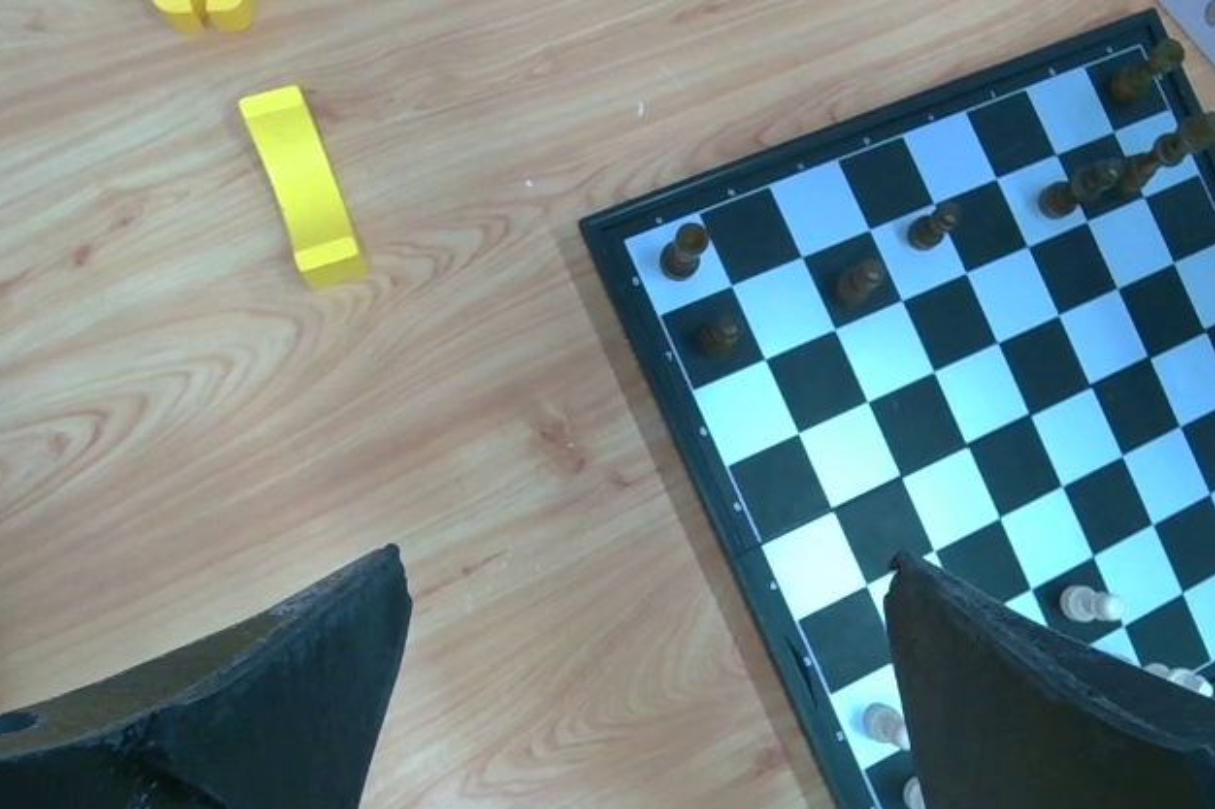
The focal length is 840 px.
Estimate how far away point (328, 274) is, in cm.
34.5
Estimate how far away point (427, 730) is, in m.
0.351
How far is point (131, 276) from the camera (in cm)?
34.5
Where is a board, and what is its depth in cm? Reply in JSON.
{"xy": [1047, 421], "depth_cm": 38.7}
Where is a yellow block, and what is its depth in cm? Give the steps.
Pixel: (280, 127)
Edges: (269, 91), (338, 282)
Size in pixels = √((338 - 269)² + (282 - 91)²) = 203 px
Real size ≈ 8.0 cm
Depth = focal length × real size / size in pixels = 840 × 8.0 / 203 = 33.1 cm
